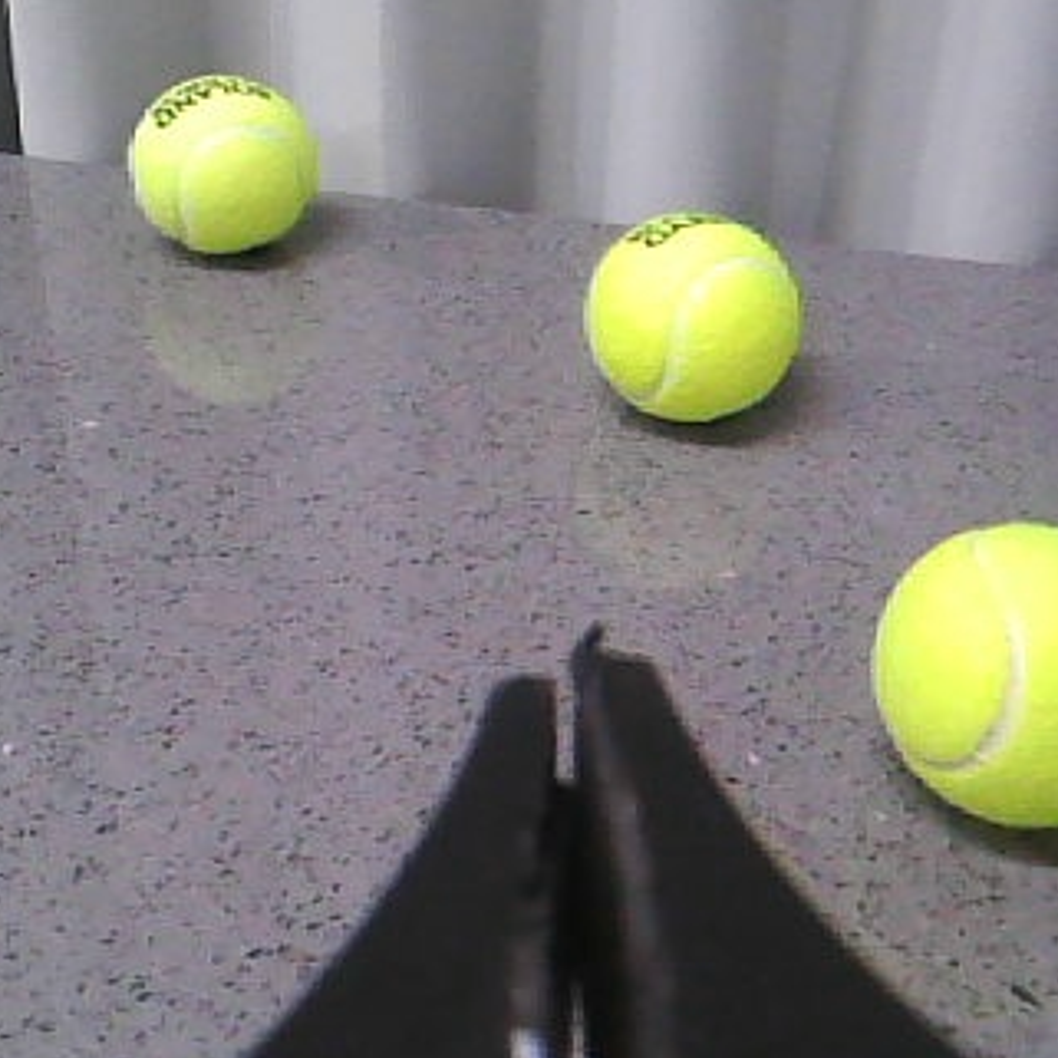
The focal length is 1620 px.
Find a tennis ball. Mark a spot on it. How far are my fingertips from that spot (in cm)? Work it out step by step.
Where the fingertips would meet: pixel (588, 790), depth ≈ 11.7 cm
Tennis ball: pixel (1026, 674), depth ≈ 34.4 cm
Ahead = object depth - fingertip depth = 34.4 - 11.7 = 22.7 cm
Right of the fingertips ≈ 9.8 cm
Down from the fingertips ≈ 3.8 cm
Straight-line distance = sqrt(ahead^2 + right^2 + down^2) = sqrt(22.7^2 + 9.8^2 + 3.8^2) = 25.0 cm
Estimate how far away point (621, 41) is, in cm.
65.3
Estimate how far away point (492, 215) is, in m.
0.668
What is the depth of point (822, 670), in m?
0.418
